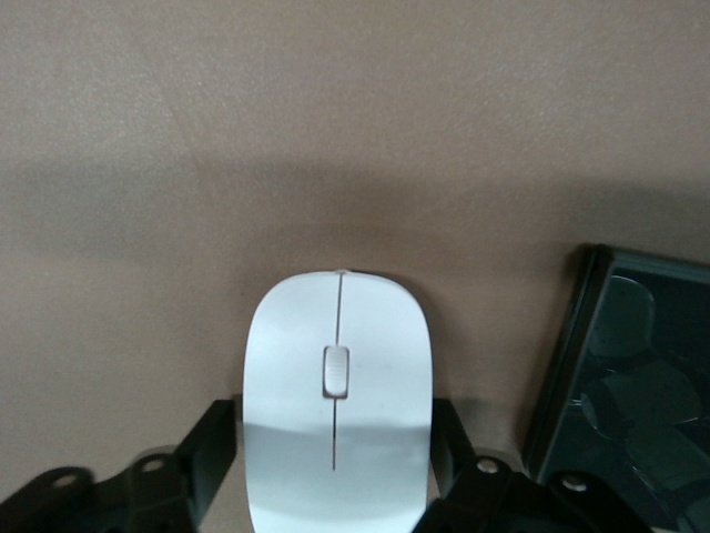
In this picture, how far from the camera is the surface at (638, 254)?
About 0.117 m

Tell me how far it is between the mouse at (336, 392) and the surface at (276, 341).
About 0.022 m

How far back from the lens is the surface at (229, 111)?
About 0.126 m

